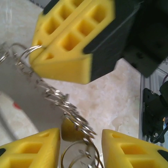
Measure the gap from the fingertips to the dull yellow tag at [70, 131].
0.8 cm from the fingertips.

